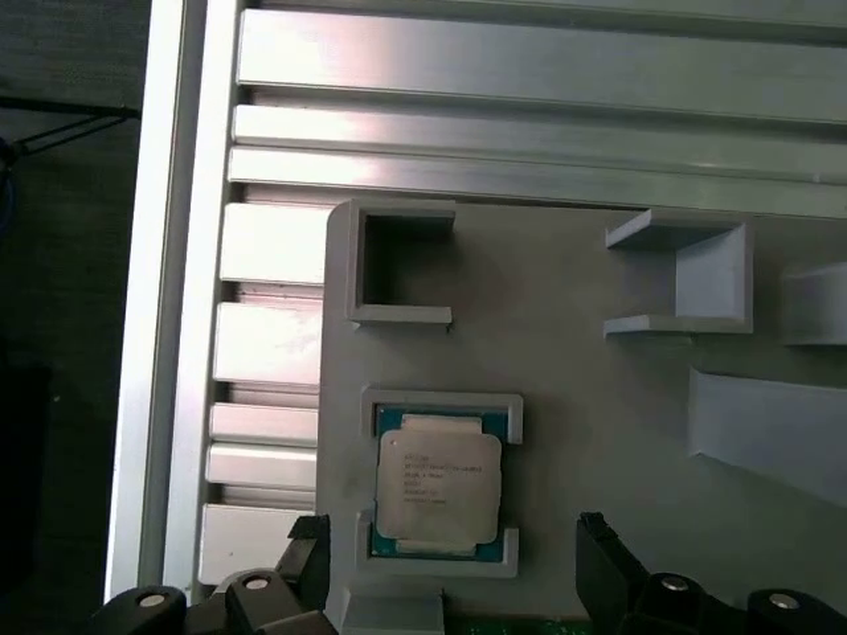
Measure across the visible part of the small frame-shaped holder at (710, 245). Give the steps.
Actual span ≈ 3.8 cm
Edges: (678, 211), (678, 332)
Span in pixels = 332 - 211 = 121 px
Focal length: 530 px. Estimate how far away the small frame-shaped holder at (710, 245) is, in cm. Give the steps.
Depth = focal length × actual span / span in pixels = 530 × 3.8 / 121 = 16.6 cm
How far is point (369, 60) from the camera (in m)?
0.210
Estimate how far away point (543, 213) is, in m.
0.202
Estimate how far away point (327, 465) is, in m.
0.197
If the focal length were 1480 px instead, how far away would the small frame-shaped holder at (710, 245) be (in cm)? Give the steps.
Depth = focal length × actual span / span in pixels = 1480 × 3.8 / 121 = 46.5 cm
